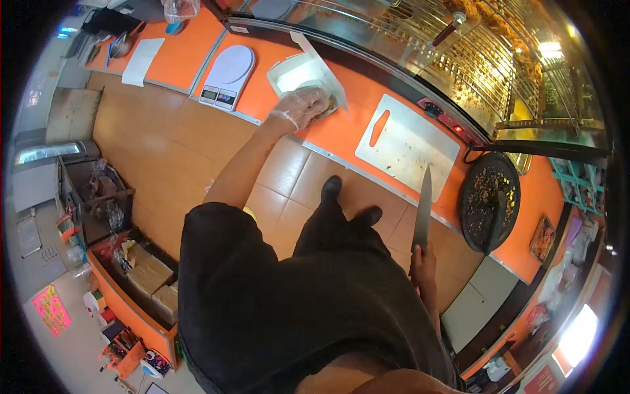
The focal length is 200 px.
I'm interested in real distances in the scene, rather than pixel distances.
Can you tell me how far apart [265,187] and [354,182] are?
25.34 inches

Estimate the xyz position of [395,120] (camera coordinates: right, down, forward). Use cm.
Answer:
(23.3, -22.9, 50.2)

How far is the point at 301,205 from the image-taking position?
145.2 centimetres

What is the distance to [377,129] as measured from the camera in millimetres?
511

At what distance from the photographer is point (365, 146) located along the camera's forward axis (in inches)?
20.57

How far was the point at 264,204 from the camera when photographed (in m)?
1.47

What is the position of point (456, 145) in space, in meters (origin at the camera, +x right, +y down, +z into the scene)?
(0.448, -0.176, 0.494)

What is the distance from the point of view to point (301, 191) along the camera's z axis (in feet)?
4.70

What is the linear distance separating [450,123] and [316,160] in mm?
1014

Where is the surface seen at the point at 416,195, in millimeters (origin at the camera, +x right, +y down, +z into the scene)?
(307, -19, 541)

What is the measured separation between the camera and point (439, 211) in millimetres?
549

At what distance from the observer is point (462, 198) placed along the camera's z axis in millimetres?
508

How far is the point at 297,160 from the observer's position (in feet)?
4.57

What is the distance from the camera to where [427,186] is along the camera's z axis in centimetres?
48.3
